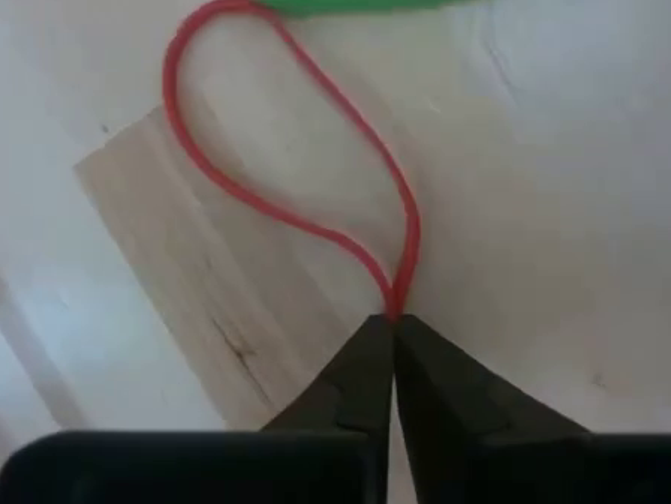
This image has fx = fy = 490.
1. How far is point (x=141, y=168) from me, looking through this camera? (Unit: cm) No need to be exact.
11 cm.
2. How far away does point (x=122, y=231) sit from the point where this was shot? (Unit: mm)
112 mm.
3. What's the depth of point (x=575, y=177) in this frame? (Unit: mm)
95 mm.
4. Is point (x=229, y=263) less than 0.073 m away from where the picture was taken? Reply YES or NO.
NO.
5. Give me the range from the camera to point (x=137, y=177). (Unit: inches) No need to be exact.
4 in.
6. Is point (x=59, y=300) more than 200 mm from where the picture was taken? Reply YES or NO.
NO.
